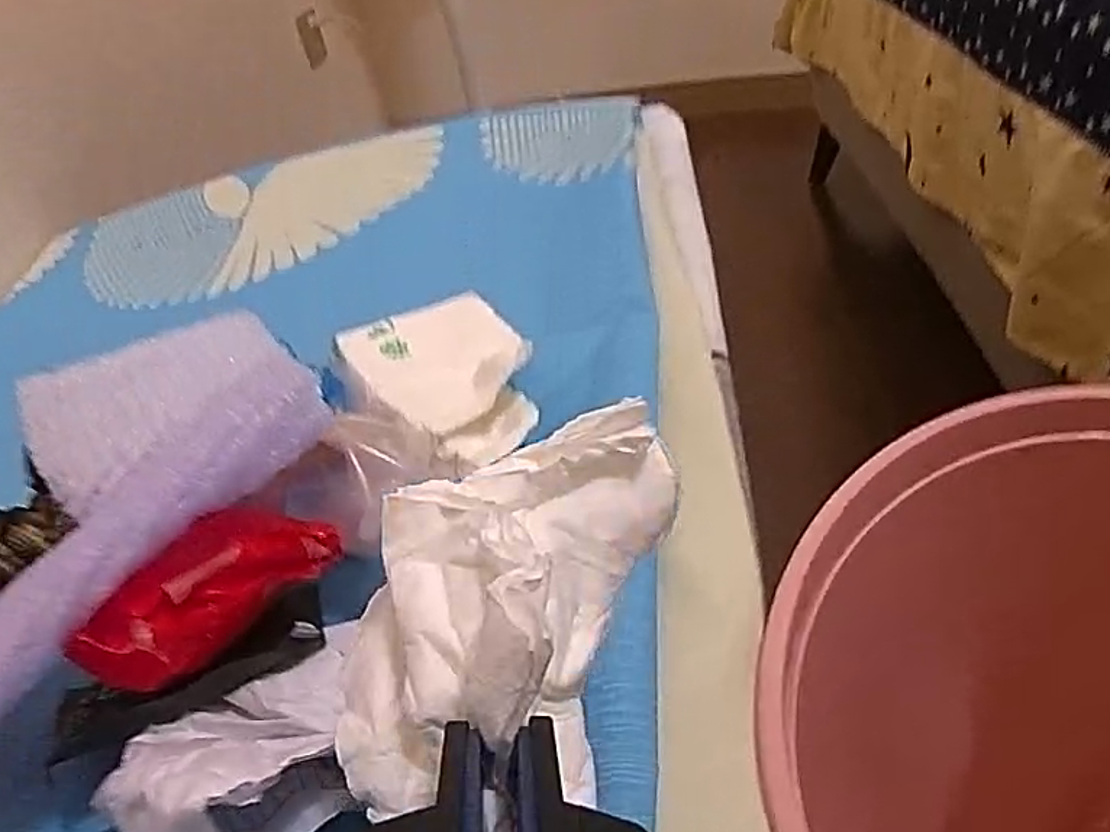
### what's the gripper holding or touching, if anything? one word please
paper

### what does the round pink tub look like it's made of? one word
plastic

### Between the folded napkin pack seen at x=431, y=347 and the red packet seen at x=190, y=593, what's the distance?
They're about 154 millimeters apart.

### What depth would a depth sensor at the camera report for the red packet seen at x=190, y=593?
Roughly 191 millimeters.

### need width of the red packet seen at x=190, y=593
The red packet seen at x=190, y=593: about 27 millimeters.

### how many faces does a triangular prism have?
a triangular prism has five faces.

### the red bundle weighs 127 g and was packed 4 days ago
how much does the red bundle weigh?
127 g

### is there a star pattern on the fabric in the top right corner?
yes, there are stars

